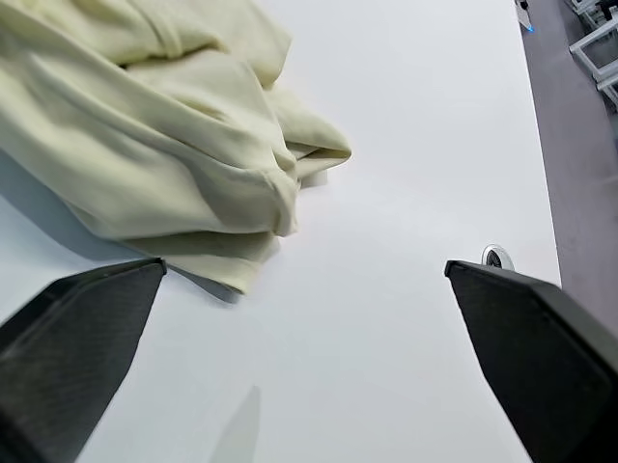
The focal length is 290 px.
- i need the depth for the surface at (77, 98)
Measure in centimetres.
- The depth is 11.8 centimetres.
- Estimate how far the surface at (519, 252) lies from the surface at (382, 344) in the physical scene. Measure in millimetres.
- That's roughly 241 millimetres.
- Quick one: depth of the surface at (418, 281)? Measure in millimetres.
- Approximately 255 millimetres.
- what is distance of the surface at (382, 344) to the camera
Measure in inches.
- It's roughly 8.7 inches from the lens.
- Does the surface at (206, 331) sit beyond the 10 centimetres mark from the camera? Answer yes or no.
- Yes.
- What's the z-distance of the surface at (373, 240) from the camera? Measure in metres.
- About 0.239 metres from the camera.
